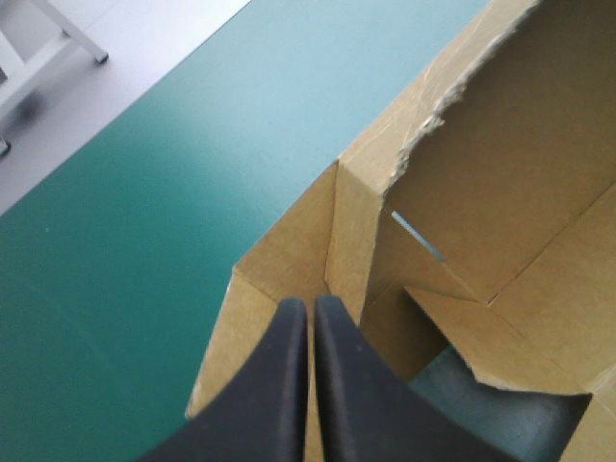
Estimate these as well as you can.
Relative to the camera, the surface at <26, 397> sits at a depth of 20.0 inches.
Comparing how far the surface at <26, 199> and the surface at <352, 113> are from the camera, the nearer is the surface at <352, 113>.
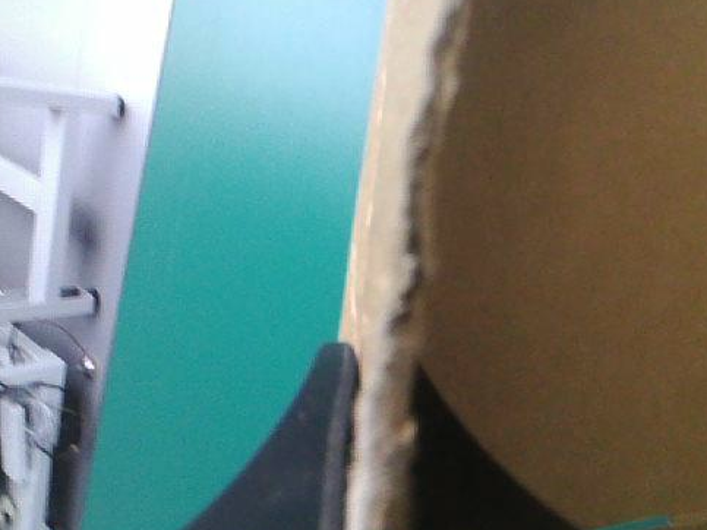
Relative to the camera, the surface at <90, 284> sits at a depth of 90.0 inches.
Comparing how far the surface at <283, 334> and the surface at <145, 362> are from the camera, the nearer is the surface at <283, 334>.
